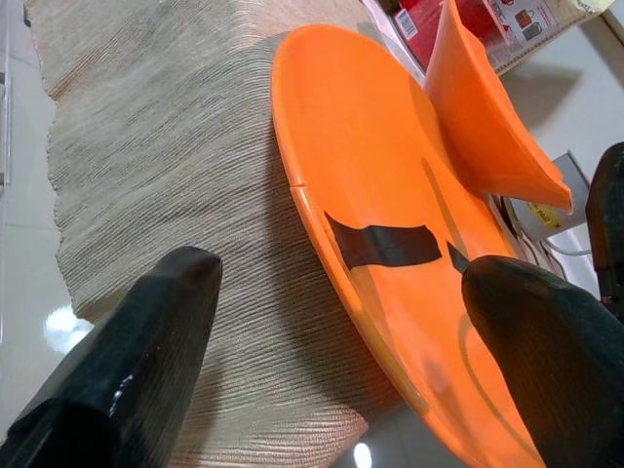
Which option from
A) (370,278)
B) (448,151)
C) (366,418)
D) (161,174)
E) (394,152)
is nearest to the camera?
(366,418)

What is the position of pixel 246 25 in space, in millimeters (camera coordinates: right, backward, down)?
(-31, -171, -91)

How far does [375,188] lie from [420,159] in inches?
2.91

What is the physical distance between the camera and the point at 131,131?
7.16 inches

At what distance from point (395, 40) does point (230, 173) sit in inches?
13.75

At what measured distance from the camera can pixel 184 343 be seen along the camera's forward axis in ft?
0.245

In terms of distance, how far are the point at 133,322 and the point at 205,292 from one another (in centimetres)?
2.3

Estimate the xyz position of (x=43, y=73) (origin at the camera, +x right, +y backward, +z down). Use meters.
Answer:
(-0.160, -0.230, -0.094)

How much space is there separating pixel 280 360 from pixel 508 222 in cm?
36.2

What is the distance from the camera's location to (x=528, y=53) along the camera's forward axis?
53.1cm

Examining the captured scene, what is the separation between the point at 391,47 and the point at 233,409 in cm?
37.6

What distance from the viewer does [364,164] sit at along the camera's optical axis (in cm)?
18.1

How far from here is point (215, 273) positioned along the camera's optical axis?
9.5 cm

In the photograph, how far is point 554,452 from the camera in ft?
0.231

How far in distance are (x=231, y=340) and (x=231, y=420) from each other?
2.5cm

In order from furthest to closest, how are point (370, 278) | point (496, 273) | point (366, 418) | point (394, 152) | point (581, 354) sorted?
point (394, 152)
point (370, 278)
point (366, 418)
point (496, 273)
point (581, 354)

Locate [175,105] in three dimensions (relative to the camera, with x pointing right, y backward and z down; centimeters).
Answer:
(-6.2, -17.3, -5.6)

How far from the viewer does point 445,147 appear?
0.919 ft

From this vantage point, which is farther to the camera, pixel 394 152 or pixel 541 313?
pixel 394 152

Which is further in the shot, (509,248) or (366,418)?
(509,248)

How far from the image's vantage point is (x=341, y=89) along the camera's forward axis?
186 millimetres

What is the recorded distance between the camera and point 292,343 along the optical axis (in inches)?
5.02

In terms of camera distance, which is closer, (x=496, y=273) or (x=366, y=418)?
(x=496, y=273)
